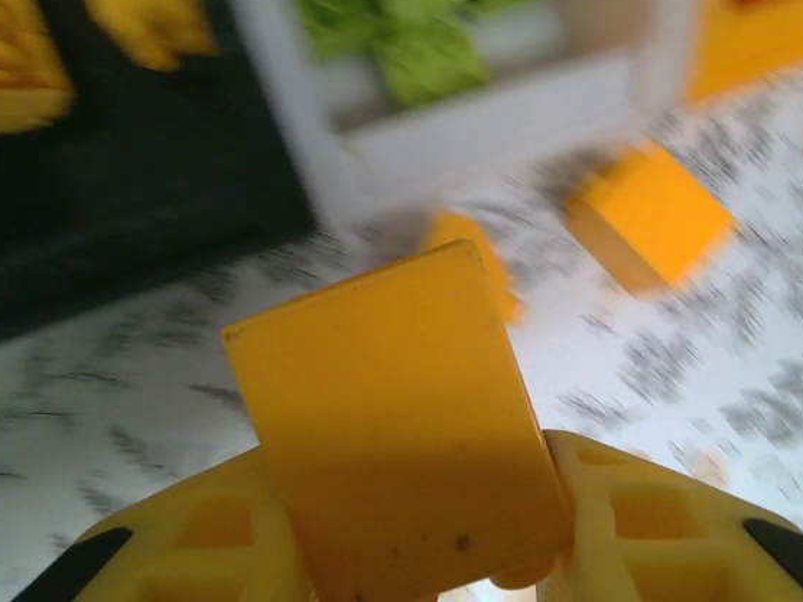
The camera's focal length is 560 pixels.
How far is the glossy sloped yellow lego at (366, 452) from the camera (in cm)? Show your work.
Actual span: about 3.3 cm
Edge pixels: (276, 483), (527, 397)
Span in the image = sqrt((527 - 276)^2 + (483 - 397)^2) = 265 px
Depth = focal length * actual span / span in the image = 560 * 3.3 / 265 = 7.0 cm
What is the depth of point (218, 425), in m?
0.191
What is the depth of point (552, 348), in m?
0.200
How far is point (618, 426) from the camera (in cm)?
19.8
